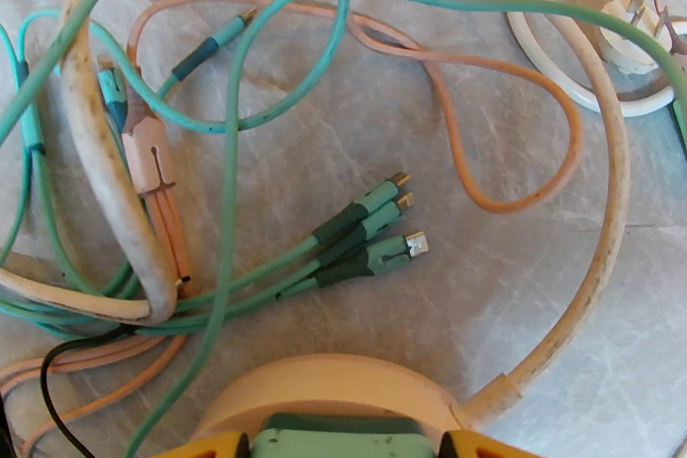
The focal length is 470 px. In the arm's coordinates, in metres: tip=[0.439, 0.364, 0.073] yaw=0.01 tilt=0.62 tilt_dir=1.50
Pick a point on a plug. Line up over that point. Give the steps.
Plug: at (615, 50)
Where the gripper would land: (342, 441)
Gap right in the image ≈ 0.109 m
Gap up in the image ≈ 0.117 m
Image right, in the arm's axes = (cos(yaw), sin(yaw)) = (cos(0.01), sin(0.01)) = (1.000, 0.010)
Image up, in the arm's axes = (-sin(yaw), cos(yaw)) = (-0.010, 1.000)
Move = gap right · image right + gap up · image up = 0.109 · (1.000, 0.010) + 0.117 · (-0.010, 1.000) = (0.108, 0.118) m
New position = tip + move = (0.439, 0.364) + (0.108, 0.118) = (0.547, 0.482) m
Length of the move = √(0.108² + 0.118²) = 0.160 m
Lined up before the move (within 0.02 m)? 0.160 ≥ 0.02, so no
